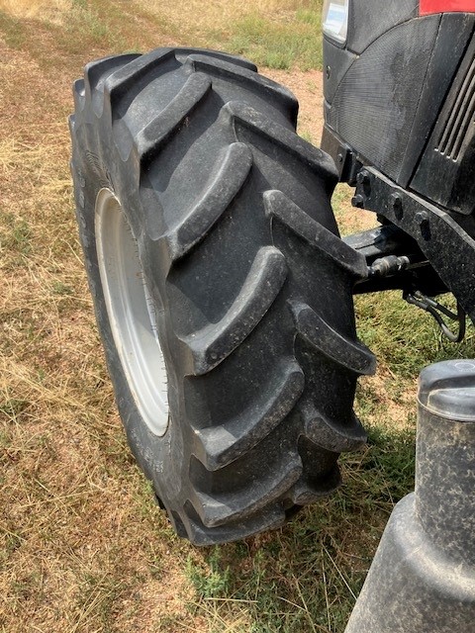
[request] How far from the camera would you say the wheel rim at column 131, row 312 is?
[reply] Roughly 3.29m
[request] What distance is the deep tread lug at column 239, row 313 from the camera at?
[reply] Roughly 2.26m
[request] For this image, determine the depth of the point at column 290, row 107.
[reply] Roughly 2.53m
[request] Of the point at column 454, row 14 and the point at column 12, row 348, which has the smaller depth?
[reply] The point at column 454, row 14
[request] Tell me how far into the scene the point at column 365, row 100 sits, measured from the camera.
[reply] Roughly 2.65m
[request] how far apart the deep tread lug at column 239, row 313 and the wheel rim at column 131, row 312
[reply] Roughly 1.08m
